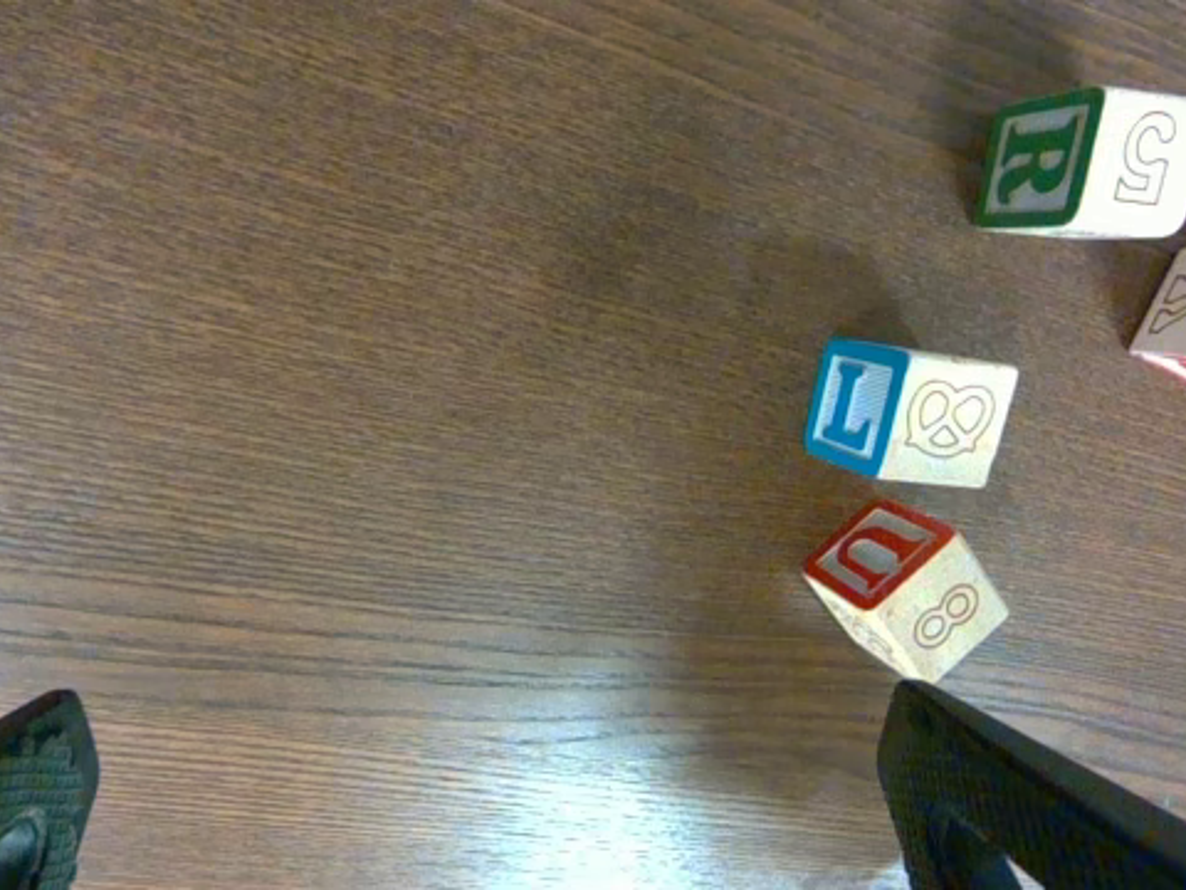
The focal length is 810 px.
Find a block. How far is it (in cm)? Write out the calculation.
Pixel: (1098, 147)
Edges: (1094, 87), (1094, 236)
Apparent span = 236 - 87 = 149 px
Physical span ≈ 3.2 cm
Distance from the camera = focal length · physical span / apparent span = 810 · 3.2 / 149 = 17.4 cm
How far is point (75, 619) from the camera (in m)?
0.181
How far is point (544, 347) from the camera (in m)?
0.190
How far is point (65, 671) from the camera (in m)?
0.183
